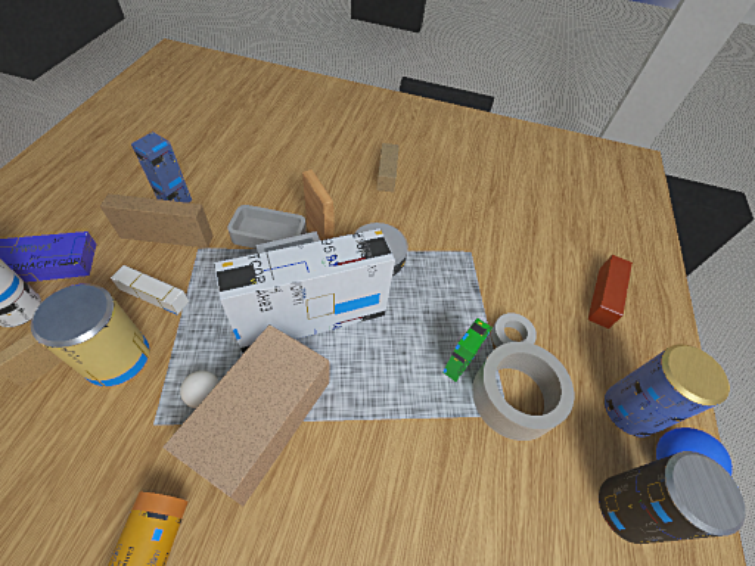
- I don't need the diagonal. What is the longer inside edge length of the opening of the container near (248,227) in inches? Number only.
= 3.6
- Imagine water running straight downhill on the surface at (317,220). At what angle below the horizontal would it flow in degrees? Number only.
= 90
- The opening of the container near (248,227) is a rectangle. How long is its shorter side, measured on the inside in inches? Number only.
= 1.8
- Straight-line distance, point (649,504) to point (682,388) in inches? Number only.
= 4.5
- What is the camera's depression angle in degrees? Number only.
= 55
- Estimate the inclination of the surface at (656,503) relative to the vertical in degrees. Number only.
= 0
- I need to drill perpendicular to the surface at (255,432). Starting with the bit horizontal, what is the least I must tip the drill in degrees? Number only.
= 90
